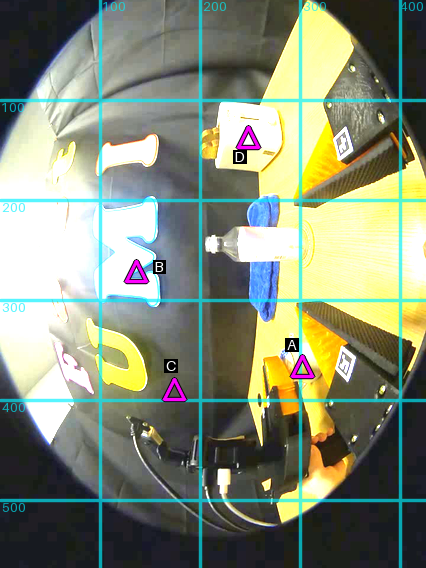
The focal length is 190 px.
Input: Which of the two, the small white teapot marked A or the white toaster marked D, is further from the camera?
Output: The white toaster
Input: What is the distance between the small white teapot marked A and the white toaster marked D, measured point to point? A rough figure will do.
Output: Around 0.43 meters
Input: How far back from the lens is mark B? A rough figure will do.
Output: Around 0.56 meters
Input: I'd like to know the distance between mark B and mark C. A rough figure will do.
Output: Around 0.47 meters
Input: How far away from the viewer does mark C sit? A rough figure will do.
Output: Around 0.64 meters
